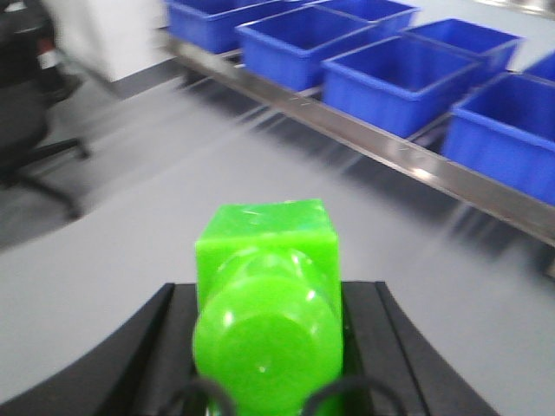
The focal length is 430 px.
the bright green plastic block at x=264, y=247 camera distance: 0.10 meters
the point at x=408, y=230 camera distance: 1.56 meters
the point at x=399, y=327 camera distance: 0.09 meters
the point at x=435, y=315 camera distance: 1.30 meters
